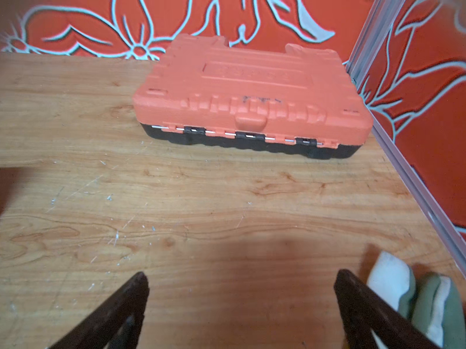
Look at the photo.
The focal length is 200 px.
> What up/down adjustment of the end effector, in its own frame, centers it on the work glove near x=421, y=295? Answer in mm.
57 down
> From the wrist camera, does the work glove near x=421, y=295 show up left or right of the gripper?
right
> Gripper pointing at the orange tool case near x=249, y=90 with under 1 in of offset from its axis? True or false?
False.
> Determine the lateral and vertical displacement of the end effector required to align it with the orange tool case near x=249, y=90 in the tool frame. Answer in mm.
7 to the right, 63 up
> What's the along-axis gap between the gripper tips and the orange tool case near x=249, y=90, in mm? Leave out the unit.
186
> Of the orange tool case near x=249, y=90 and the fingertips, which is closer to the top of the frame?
The orange tool case near x=249, y=90.
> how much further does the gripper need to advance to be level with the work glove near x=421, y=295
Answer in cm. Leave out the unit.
3.1
